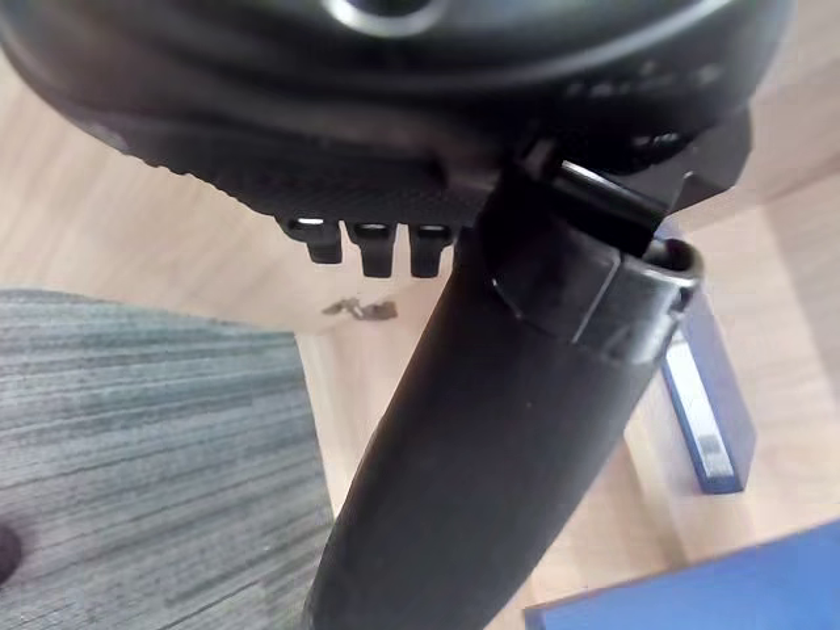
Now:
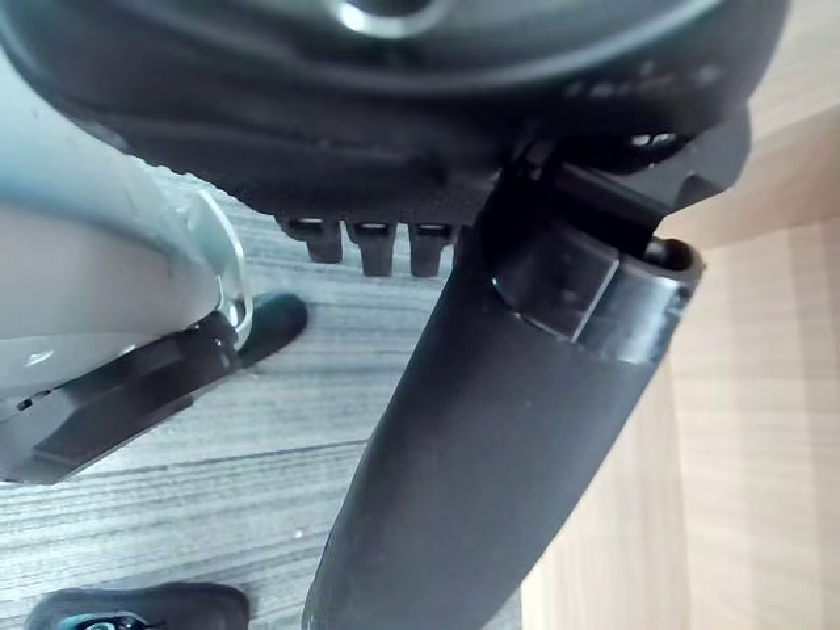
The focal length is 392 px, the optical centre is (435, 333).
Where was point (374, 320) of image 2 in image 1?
[121, 479]
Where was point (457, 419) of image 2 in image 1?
moved
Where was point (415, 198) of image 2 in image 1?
on the gripper
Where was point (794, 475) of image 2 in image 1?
[597, 503]
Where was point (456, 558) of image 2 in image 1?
moved
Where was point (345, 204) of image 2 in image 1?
on the gripper
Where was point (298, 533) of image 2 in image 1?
out of view
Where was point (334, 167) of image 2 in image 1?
on the gripper
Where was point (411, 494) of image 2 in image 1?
moved
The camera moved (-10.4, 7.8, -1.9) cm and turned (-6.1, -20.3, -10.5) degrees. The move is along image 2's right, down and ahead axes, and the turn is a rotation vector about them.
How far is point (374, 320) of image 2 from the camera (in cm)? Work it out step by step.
In image 1: (121, 479)
Lens distortion: small
With the camera's turn undone = (121, 479) rotated by (6.1, 20.3, 10.5) degrees = (296, 375)
Shift in x = 296 - 374 = -78 px
Pixels from centre = 296 - 435 = -139 px
Depth = (focal length * move right - pixels from centre * move ahead) / shift = (392 * (-10.4) - (-139) * (-1.9)) / (-78) = (-4076.8 - 264.1) / (-78) = -4340.9 / (-78) = 55.7 cm
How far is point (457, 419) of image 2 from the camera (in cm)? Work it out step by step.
In image 1: it moved, so can't triangulate
Estimated depth ~ 5.7 cm
